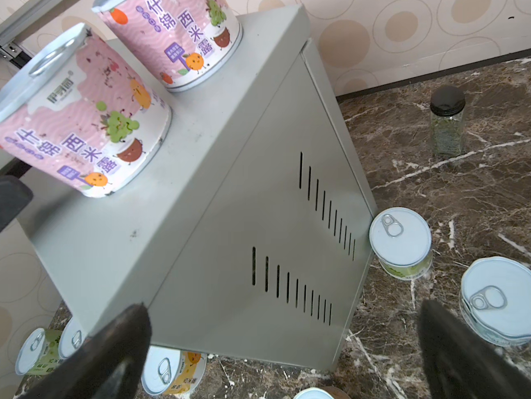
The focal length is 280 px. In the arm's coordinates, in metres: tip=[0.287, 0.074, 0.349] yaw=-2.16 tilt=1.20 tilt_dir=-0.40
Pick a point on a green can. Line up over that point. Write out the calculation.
Green can: pixel (400, 242)
Spot straight below the gripper: (403, 377)
Error right in the picture ≈ 0.039 m
Error up in the picture ≈ 0.127 m
Picture right, in the arm's axes = (cos(yaw), sin(yaw)) = (cos(-2.16), sin(-2.16)) = (-0.556, -0.831)
Picture up, in the arm's axes = (-sin(yaw), cos(yaw)) = (0.831, -0.556)
Move = error right * picture right + error up * picture up = 0.039 * (-0.556, -0.831) + 0.127 * (0.831, -0.556) = (0.084, -0.103) m
Goal = tip + move = (0.287, 0.074) + (0.084, -0.103) = (0.371, -0.029) m
Distance to move = sqrt(0.084^2 + (-0.103)^2) = 0.133 m
Lined up before the move (within 0.02 m)? 0.133 >= 0.02, so no
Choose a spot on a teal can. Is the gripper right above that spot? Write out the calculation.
Teal can: pixel (505, 300)
Spot straight below the gripper: (403, 377)
Error right in the picture ≈ 0.122 m
Error up in the picture ≈ 0.053 m
Picture right, in the arm's axes = (cos(yaw), sin(yaw)) = (cos(-2.16), sin(-2.16)) = (-0.556, -0.831)
Picture up, in the arm's axes = (-sin(yaw), cos(yaw)) = (0.831, -0.556)
Move = error right * picture right + error up * picture up = 0.122 * (-0.556, -0.831) + 0.053 * (0.831, -0.556) = (-0.024, -0.131) m
Goal = tip + move = (0.287, 0.074) + (-0.024, -0.131) = (0.263, -0.057) m
Distance to move = sqrt((-0.024)^2 + (-0.131)^2) = 0.133 m
Lined up (within 0.02 m)? 0.133 >= 0.02, so no
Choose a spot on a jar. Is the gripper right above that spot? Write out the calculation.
Jar: pixel (446, 120)
Spot straight below the gripper: (403, 377)
Error right in the picture ≈ 0.141 m
Error up in the picture ≈ 0.265 m
Picture right, in the arm's axes = (cos(yaw), sin(yaw)) = (cos(-2.16), sin(-2.16)) = (-0.556, -0.831)
Picture up, in the arm's axes = (-sin(yaw), cos(yaw)) = (0.831, -0.556)
Move = error right * picture right + error up * picture up = 0.141 * (-0.556, -0.831) + 0.265 * (0.831, -0.556) = (0.142, -0.265) m
Goal = tip + move = (0.287, 0.074) + (0.142, -0.265) = (0.429, -0.191) m
Distance to move = sqrt(0.142^2 + (-0.265)^2) = 0.301 m
Lined up (within 0.02 m)? 0.301 >= 0.02, so no
